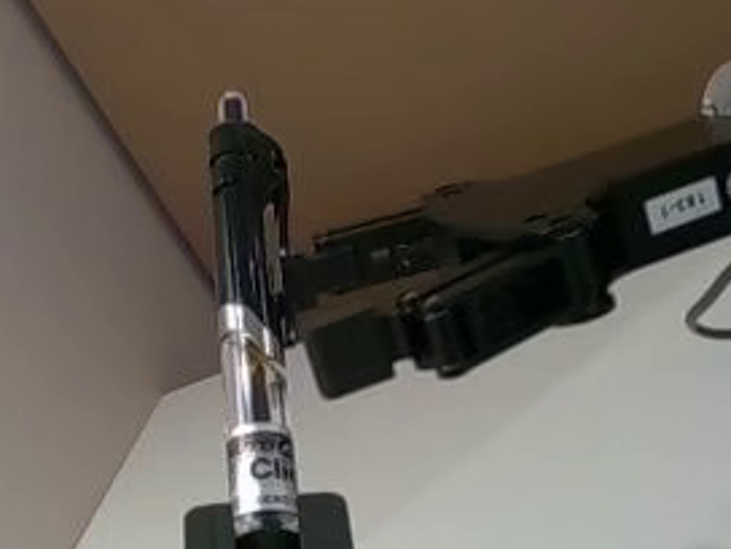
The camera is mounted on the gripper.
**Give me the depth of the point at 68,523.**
about 72.5 cm

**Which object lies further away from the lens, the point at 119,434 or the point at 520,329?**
the point at 119,434

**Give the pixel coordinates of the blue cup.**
no blue cup visible

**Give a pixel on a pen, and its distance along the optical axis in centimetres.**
248,329, 18.0 cm

